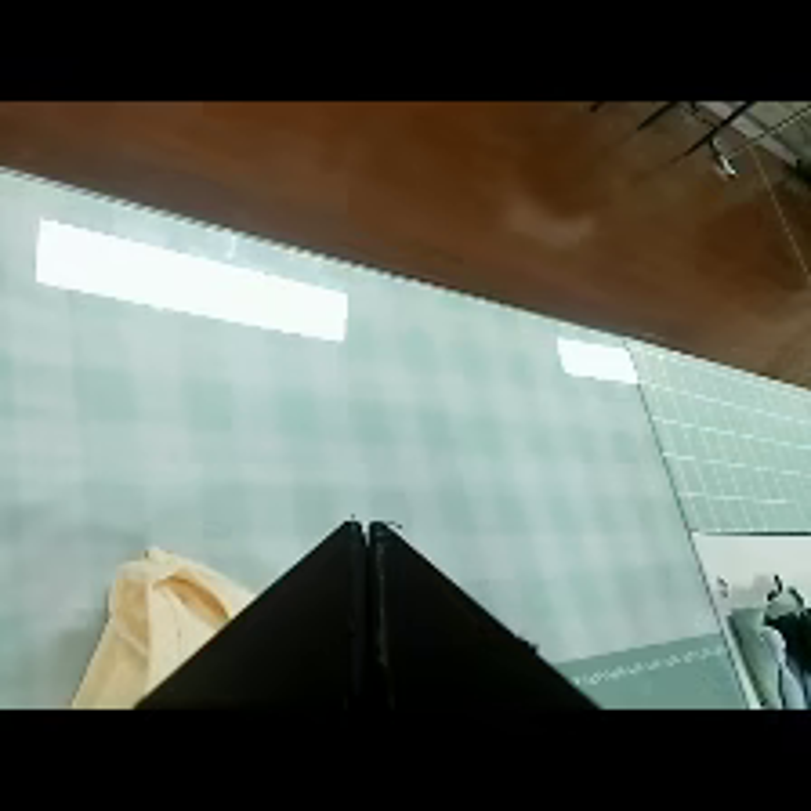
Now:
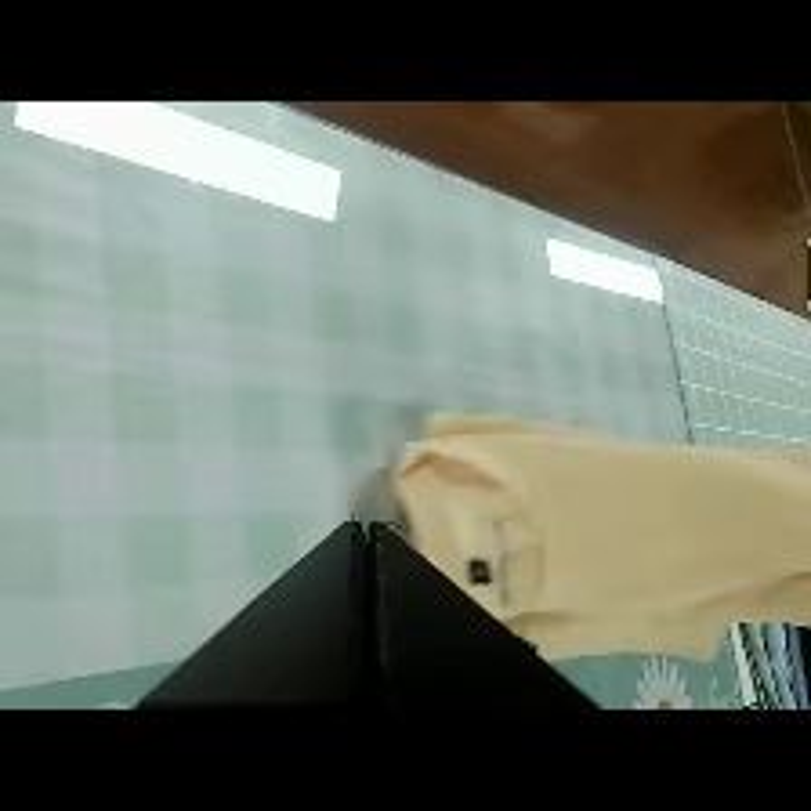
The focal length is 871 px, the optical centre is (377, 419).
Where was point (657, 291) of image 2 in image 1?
[629, 371]
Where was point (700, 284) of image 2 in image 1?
[672, 360]
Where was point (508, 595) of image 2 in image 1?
hidden
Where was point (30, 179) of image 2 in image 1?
[21, 319]
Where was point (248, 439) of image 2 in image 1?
[227, 530]
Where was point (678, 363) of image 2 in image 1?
[659, 437]
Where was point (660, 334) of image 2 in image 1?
[638, 411]
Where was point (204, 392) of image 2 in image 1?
[184, 490]
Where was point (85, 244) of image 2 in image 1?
[71, 369]
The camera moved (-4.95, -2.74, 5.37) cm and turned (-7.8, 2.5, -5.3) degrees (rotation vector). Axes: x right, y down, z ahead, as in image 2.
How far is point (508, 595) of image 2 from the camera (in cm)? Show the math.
In image 1: hidden, so can't triangulate
Depth by eye ≈ 59.7 cm
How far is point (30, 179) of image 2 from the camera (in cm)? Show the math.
In image 1: (21, 319)
Lens distortion: small
Without the rotation = (21, 319) rotated by (7.8, -2.5, 5.3) degrees = (-18, 157)
Disparity in x = -18 - 30 = -48 px
Pixels from centre = -18 - 377 = -395 px
Depth = (focal length × move right - pixels from centre × move ahead) / disparity = (871 × (-4.95) - (-395) × 5.37) / (-48) = (-4311.45 - (-2121.15)) / (-48) = -2190.3 / (-48) = 45.6 cm
